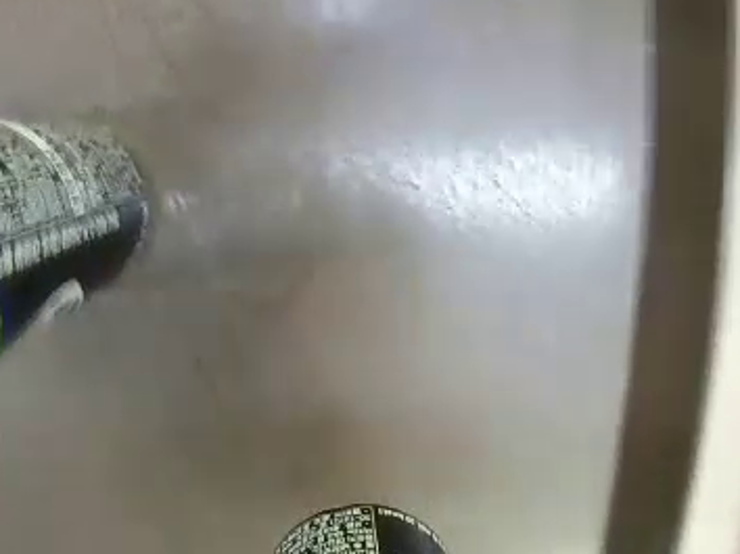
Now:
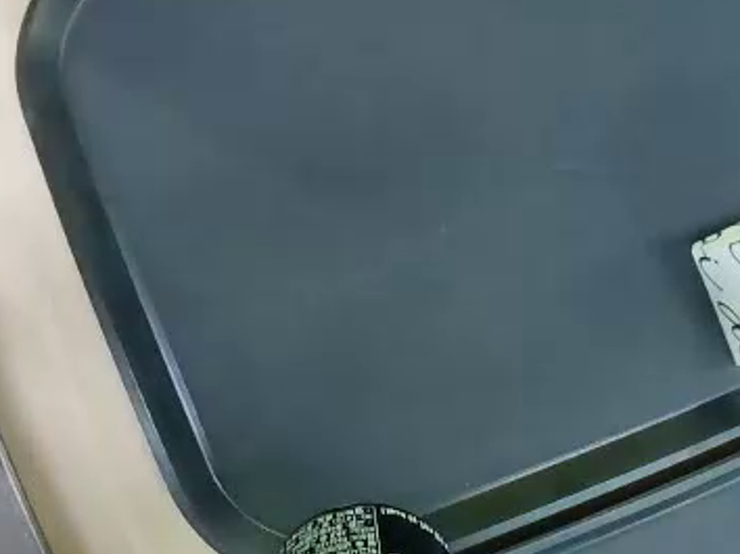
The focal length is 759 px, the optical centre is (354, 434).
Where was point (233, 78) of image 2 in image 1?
out of view
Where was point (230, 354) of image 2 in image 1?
out of view
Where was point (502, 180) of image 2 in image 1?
out of view
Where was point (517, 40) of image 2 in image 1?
out of view
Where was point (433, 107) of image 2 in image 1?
out of view
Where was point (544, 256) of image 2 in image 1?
out of view
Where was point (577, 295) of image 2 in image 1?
out of view
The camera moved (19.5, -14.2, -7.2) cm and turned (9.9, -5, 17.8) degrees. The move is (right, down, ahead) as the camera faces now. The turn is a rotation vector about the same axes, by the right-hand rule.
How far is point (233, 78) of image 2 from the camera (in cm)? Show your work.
Same point in image 1: out of view, so can't triangulate
Depth ~ 24.4 cm
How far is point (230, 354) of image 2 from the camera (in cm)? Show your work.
Same point in image 1: out of view, so can't triangulate
Depth ~ 26.6 cm
